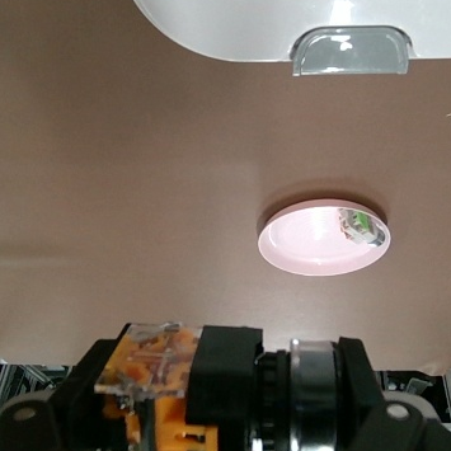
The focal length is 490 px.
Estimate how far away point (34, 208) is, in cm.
66.2
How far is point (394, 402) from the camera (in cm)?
11.6
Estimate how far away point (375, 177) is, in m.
0.595
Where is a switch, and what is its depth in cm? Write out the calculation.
Pixel: (229, 389)
Endpoints: (187, 386), (252, 397)
Apparent span = √((252 - 187)² + (397 - 386)²) = 66 px
True span ≈ 1.7 cm
Depth = focal length · true span / apparent span = 490 · 1.7 / 66 = 12.6 cm
